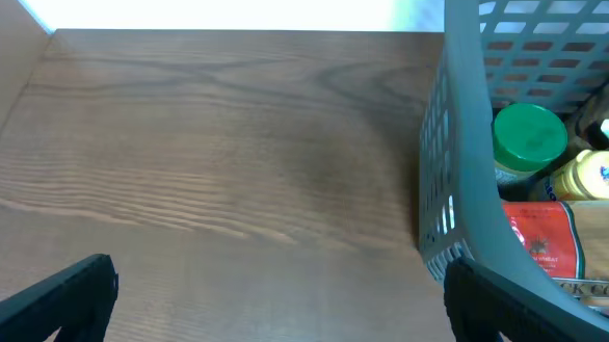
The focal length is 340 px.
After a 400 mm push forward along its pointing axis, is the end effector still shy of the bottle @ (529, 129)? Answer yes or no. No
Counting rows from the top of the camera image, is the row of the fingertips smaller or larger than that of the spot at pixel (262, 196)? The row number is larger for the fingertips.
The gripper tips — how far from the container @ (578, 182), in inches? Roughly 13.3 in.
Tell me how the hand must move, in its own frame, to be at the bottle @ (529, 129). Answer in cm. In the end effector's own frame, reaching the bottle @ (529, 129) takes a move of 24.8 cm to the right, 5.0 cm down and 23.8 cm forward.
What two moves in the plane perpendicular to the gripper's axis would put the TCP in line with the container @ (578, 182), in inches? It's 10.5 in to the right and 3.2 in down in the gripper's frame.
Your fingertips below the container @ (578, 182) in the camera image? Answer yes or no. Yes.
